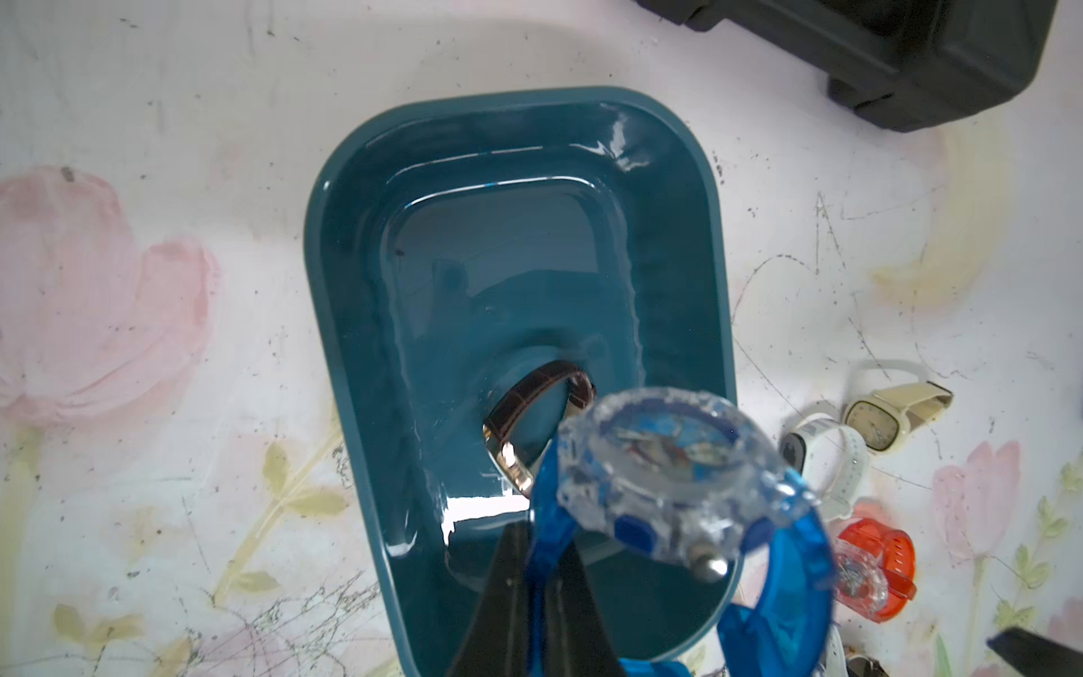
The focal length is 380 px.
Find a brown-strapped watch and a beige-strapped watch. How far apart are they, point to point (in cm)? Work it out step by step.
Brown-strapped watch: at (554, 372), depth ~ 20.8 cm
Beige-strapped watch: at (897, 410), depth ~ 24.6 cm
Difference in the image plane ~ 22.7 cm
Depth difference = 24.6 - 20.8 = 3.8 cm
Straight-line distance = sqrt(difference in the image plane**2 + depth difference**2) = sqrt(22.7**2 + 3.8**2) = 23.0 cm
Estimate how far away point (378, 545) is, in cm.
14.6
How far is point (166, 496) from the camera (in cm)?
18.6
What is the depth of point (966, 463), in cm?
31.1
